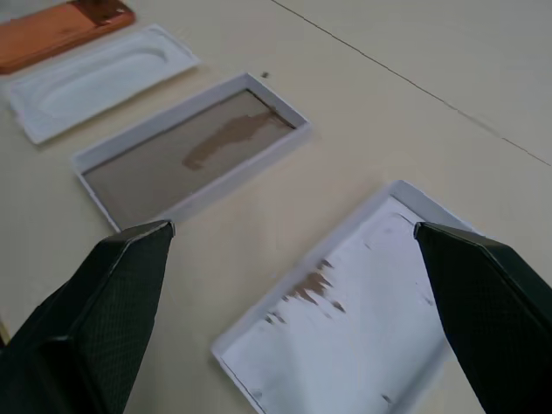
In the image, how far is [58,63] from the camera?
36.8 centimetres

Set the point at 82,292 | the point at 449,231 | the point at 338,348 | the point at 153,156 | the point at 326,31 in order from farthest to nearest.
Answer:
the point at 326,31 > the point at 153,156 > the point at 338,348 > the point at 449,231 > the point at 82,292

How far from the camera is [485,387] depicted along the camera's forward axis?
70mm

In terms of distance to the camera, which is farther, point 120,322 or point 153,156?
point 153,156

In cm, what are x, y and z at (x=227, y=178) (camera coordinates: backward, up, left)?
(-27.3, 2.2, 3.8)

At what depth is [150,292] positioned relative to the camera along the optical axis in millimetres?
82

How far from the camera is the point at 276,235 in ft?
0.844

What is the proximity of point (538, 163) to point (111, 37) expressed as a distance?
468mm

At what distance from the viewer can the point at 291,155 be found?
30.1 centimetres

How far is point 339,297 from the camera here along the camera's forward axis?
0.231m

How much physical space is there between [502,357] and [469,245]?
0.074 feet

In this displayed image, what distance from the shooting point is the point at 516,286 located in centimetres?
6.3

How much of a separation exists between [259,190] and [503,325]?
224mm

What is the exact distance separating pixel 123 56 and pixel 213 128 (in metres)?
0.163

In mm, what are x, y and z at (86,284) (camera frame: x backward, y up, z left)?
(-61, -14, 34)

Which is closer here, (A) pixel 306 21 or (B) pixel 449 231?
(B) pixel 449 231

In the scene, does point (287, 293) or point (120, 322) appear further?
point (287, 293)

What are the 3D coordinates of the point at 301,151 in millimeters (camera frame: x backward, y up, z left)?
(-304, 49, -23)

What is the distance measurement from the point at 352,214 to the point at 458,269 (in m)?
0.186

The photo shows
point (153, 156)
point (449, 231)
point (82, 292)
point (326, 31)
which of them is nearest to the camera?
point (82, 292)

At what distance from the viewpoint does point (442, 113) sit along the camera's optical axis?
1.108 feet

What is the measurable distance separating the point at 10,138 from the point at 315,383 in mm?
337

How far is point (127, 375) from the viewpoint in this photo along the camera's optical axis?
0.228 feet
